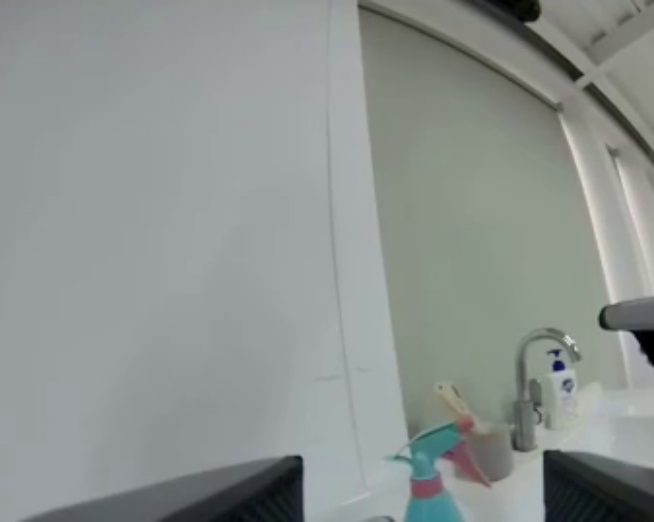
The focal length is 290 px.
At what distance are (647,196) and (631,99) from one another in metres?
0.885

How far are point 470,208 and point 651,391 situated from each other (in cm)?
83.7

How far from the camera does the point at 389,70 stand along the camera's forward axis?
3.367 ft

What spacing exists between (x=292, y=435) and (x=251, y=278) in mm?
247

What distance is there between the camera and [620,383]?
0.895 meters

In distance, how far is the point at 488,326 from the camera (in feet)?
2.488

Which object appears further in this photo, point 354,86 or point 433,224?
point 433,224

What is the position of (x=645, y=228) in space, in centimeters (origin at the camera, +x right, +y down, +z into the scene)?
(250.7, -42.2, 150.5)

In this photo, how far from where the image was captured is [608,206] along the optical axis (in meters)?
1.201

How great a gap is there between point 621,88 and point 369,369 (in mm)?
2915

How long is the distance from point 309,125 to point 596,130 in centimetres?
199.9

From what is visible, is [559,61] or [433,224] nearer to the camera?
[433,224]

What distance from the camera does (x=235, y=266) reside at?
1.565 ft

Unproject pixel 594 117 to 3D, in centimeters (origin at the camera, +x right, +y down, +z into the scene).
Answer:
(182.6, -119.1, 151.1)

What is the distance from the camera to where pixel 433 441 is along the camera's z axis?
21.0 cm

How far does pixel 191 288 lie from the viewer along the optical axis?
448mm

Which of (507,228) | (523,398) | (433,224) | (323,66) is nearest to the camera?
(523,398)

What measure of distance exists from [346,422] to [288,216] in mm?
358

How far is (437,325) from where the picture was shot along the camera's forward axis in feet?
2.337

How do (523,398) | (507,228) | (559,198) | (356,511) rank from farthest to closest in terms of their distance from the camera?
(559,198), (507,228), (523,398), (356,511)

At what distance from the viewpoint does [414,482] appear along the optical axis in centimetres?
20.5

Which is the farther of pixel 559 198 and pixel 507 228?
pixel 559 198

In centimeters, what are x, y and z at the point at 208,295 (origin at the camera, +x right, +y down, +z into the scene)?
(-17.8, 4.8, 45.1)
